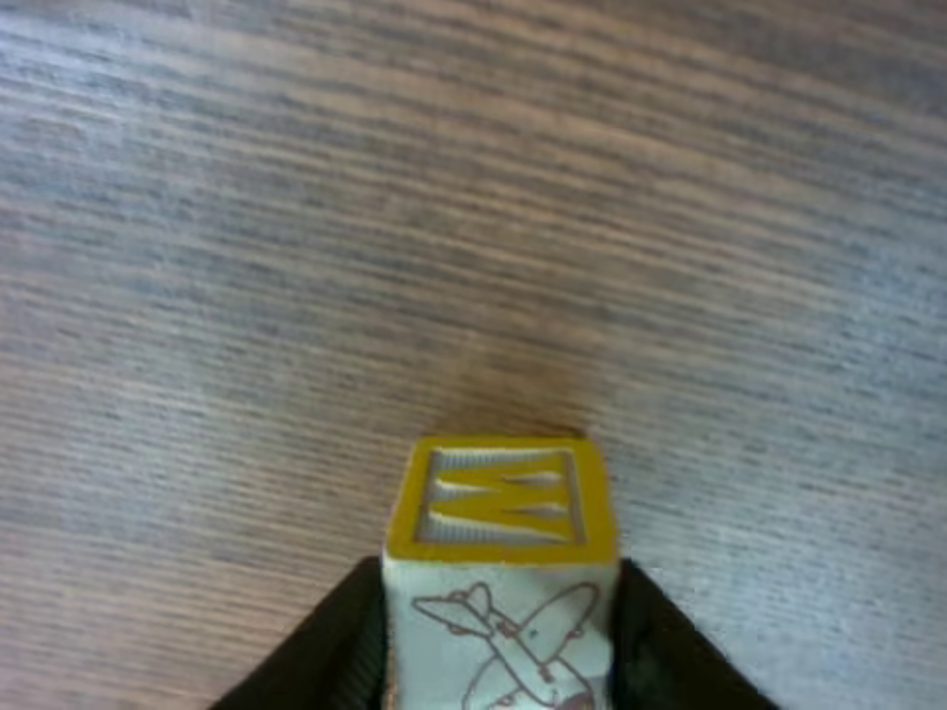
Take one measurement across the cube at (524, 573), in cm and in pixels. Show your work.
Actual span ≈ 2.9 cm
Edges: (383, 573), (616, 573)
Span in the image = 616 − 383 = 233 px
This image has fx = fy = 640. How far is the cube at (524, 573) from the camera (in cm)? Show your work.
Depth = focal length × actual span ÷ span in the image = 640 × 2.9 ÷ 233 = 8.0 cm
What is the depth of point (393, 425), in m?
0.104
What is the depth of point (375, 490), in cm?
10.9
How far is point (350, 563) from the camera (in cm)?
11.6
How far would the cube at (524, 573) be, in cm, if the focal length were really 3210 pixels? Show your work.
Depth = focal length × actual span ÷ span in the image = 3210 × 2.9 ÷ 233 = 40.0 cm
